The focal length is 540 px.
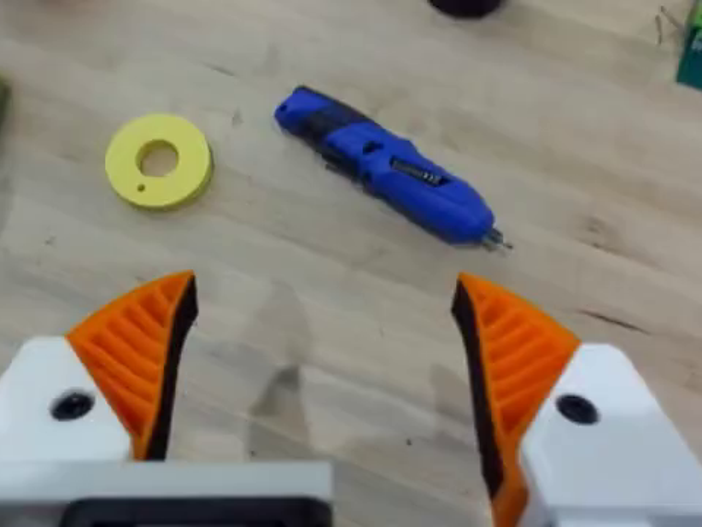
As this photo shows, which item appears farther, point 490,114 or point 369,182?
point 490,114

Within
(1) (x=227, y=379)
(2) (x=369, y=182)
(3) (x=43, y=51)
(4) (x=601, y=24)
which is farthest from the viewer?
(4) (x=601, y=24)

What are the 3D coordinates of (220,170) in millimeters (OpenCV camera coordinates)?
(-115, -82, 461)

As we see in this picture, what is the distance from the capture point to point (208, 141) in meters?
0.468

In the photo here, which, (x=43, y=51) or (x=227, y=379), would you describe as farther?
(x=43, y=51)

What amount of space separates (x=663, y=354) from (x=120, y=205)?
0.461 m

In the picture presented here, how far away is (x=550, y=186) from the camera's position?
0.481 m

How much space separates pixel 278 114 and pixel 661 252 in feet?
1.127

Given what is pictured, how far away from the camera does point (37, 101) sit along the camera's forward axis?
0.466 meters

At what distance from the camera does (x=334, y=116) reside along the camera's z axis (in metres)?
0.444

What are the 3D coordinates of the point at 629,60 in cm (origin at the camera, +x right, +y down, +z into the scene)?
(26.3, -19.3, 52.6)

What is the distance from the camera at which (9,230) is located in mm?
430

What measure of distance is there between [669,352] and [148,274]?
424mm

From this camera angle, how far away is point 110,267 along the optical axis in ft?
1.406

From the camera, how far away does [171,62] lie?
1.603 ft

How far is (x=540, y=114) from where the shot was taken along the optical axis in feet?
1.645

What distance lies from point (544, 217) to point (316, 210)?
19.6 cm

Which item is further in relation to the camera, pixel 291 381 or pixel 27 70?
pixel 27 70

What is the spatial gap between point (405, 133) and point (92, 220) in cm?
28.4

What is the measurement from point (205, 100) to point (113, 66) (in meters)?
0.095

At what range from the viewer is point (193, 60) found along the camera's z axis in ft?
1.611

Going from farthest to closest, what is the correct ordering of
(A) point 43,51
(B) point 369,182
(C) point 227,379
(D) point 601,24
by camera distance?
(D) point 601,24
(A) point 43,51
(B) point 369,182
(C) point 227,379

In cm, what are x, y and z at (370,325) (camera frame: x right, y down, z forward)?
(1.5, 5.0, 43.3)
